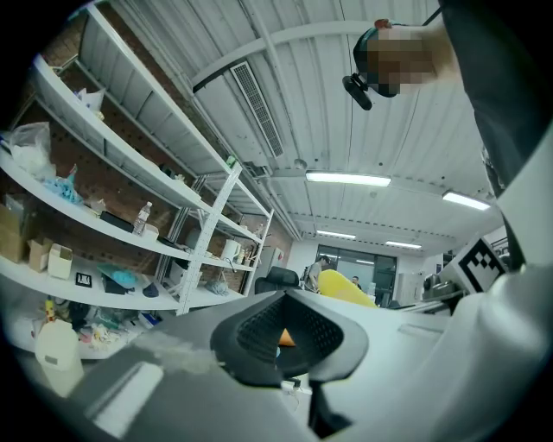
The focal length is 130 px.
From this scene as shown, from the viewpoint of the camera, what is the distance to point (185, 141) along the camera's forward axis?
2.791ft

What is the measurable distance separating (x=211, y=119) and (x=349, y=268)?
5.625 metres

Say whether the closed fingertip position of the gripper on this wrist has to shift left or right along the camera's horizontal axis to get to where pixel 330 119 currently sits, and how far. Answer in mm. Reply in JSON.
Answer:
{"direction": "right", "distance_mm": 601}

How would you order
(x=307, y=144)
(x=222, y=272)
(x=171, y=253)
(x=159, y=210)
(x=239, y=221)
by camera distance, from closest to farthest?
(x=171, y=253), (x=159, y=210), (x=307, y=144), (x=222, y=272), (x=239, y=221)

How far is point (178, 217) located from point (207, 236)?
585 mm

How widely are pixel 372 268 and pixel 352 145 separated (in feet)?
15.331

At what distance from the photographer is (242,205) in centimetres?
189.5

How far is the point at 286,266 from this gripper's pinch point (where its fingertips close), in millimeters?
5061

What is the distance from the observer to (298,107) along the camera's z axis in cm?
123.8

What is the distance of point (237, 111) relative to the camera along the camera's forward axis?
1.159 meters

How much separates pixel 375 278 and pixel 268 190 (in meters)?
4.924

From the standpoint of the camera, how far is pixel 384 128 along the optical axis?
1.094 m

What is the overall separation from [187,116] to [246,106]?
2.379ft

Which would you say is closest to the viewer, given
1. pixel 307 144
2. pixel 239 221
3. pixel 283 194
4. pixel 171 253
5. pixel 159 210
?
pixel 171 253

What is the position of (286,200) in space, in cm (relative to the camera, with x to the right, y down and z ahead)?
(17.6, -58.5, 339.0)

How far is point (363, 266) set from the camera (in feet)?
14.280

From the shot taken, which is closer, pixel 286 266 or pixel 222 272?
pixel 222 272

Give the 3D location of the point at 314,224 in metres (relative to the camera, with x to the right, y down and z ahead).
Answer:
(1.130, 0.066, 4.204)

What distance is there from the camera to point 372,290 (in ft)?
11.288

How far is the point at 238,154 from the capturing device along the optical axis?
1830 mm

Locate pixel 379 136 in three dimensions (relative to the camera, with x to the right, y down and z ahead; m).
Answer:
(1.255, -1.085, 1.219)

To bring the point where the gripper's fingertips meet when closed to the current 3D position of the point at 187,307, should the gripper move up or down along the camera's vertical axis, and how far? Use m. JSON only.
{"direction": "down", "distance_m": 0.644}

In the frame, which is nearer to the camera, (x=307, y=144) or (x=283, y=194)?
(x=307, y=144)

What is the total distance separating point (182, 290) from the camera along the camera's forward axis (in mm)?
804

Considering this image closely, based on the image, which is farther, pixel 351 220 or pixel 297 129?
pixel 351 220

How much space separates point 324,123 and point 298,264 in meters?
4.522

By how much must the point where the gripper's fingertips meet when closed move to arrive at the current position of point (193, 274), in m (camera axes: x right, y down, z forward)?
(-0.697, 0.360, 0.789)
